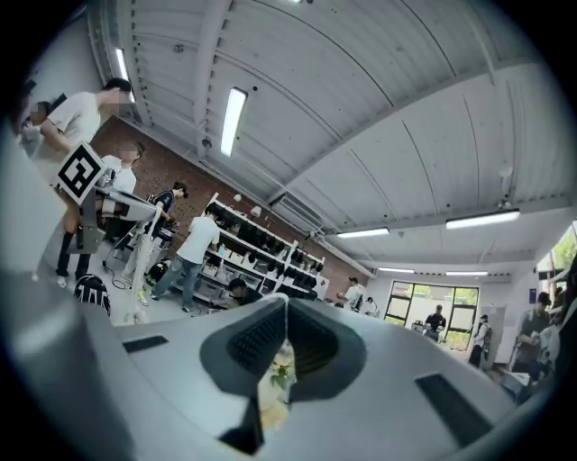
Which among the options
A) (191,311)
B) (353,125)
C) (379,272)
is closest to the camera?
(353,125)

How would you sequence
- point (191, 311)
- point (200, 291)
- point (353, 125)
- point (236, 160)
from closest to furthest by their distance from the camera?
point (353, 125)
point (191, 311)
point (200, 291)
point (236, 160)

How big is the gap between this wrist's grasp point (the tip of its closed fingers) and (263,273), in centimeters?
285.0

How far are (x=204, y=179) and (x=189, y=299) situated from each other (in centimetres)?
260.5

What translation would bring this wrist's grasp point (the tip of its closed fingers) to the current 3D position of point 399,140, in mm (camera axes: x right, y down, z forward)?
(1261, -1106, 1036)

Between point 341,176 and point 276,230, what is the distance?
2.150m

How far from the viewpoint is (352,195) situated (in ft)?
7.786

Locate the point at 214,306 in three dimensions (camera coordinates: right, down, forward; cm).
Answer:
(-146.4, 142.5, 217.7)

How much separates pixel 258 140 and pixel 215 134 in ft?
3.269

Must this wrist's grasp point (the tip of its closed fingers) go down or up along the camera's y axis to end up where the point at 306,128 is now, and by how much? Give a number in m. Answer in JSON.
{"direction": "up", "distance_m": 1.430}

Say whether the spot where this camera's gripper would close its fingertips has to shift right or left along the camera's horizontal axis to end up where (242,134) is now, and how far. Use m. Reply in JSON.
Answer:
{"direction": "left", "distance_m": 0.852}

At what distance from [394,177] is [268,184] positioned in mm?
2581

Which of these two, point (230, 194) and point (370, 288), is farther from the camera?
point (370, 288)

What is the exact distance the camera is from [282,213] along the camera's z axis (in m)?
3.520

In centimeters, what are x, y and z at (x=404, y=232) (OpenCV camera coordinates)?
(254.0, 2.5, 253.6)

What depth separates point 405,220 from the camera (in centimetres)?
219.1

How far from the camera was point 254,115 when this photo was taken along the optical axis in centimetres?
158.2

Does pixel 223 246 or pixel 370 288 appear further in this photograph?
pixel 370 288

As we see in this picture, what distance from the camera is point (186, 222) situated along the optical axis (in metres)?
2.566

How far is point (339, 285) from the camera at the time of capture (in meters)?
4.589

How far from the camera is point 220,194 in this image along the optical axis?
2.985 m

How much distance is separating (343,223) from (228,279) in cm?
296.9

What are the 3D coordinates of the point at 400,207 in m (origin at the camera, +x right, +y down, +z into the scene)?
(1.951, -0.431, 2.019)

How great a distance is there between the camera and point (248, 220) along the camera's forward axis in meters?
2.647

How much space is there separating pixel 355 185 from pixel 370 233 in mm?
1053

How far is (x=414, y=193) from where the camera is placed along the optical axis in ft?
5.350

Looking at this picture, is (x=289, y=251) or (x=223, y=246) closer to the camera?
(x=223, y=246)
